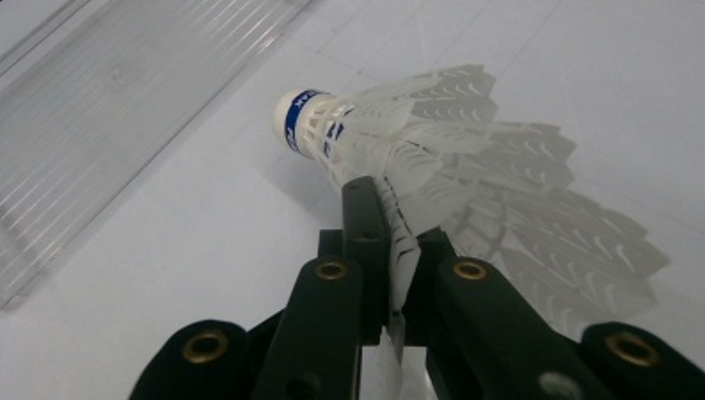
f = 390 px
Depth reading at pixel (109, 393) (cm)? Answer in JSON.
Answer:
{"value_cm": 15.1}
Which one is more in the foreground, pixel (615, 34) or pixel (331, 246)? Answer in JSON.
Answer:
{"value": "pixel (331, 246)"}
How far off is pixel (285, 246) from whoever took this picture (cm)? Answer in JSON.
Answer:
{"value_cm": 16.2}
How far are pixel (675, 365) and pixel (173, 301) from each other (cm)? Answer in JSON.
Answer:
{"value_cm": 16.4}
How far does the camera sit from pixel (309, 141) (cm)? Answer in JSON.
Answer:
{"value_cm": 13.8}
Say the depth of pixel (173, 301). Use cm. Answer in JSON.
Answer:
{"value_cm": 16.2}
